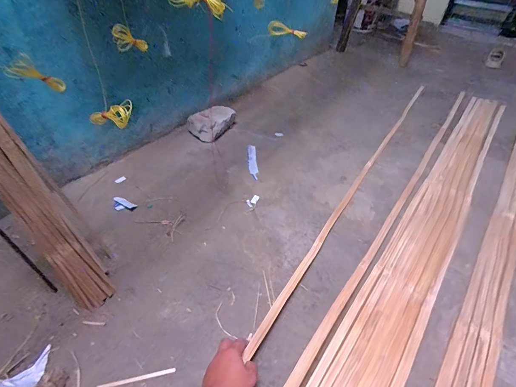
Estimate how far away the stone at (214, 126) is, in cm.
125.9
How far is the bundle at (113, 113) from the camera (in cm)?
43.6
